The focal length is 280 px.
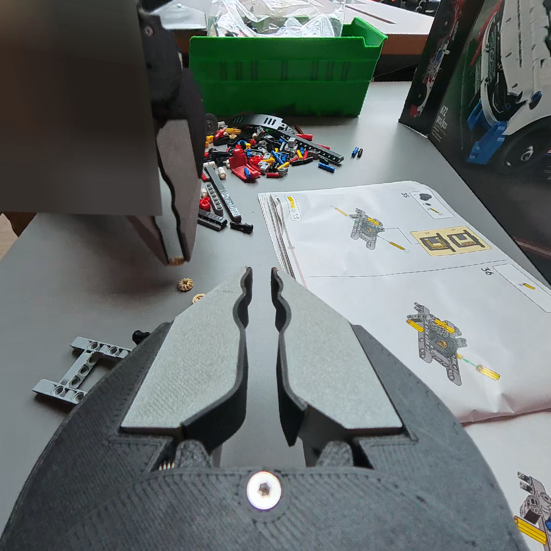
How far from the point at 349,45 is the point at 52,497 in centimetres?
55.5

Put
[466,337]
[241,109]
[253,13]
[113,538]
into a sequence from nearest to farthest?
[113,538] → [466,337] → [241,109] → [253,13]

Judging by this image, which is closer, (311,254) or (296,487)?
(296,487)

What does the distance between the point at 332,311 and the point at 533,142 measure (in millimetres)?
312

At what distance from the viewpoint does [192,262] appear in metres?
0.25

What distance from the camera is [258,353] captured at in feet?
0.63

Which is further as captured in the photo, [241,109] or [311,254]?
[241,109]

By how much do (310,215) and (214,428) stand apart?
258 mm

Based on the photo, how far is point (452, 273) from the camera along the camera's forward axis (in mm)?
247

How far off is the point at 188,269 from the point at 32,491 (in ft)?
0.68

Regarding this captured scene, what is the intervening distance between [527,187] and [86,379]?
40.3 cm

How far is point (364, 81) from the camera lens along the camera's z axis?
473 mm

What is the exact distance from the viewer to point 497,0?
1.107 feet

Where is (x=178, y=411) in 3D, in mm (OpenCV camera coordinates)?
(-23, 33, 64)

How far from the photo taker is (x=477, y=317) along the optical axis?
0.21 metres

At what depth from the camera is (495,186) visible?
0.32 meters

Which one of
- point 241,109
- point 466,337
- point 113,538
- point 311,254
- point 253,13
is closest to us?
point 113,538

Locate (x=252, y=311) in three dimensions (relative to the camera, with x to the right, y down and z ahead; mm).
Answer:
(-18, 30, 217)

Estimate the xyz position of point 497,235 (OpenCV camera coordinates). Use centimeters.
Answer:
(21.9, -3.7, 29.5)

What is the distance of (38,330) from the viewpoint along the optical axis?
0.20 metres

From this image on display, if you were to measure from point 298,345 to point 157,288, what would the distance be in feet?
0.59

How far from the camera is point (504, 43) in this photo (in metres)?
0.33
